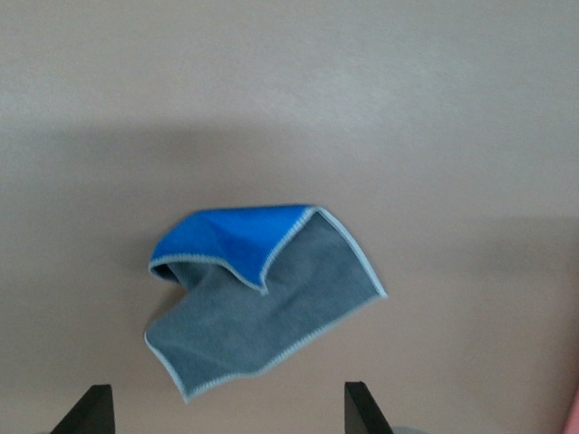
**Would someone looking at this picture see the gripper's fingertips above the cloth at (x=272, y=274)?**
No.

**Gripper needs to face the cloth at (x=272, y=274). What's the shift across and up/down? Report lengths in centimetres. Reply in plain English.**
You point straight at the cloth after moving 3 centimeters to the right and 1 centimeter up.

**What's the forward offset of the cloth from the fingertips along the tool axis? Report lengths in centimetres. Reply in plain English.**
The axial distance from the jaws to the cloth is 20 centimeters.

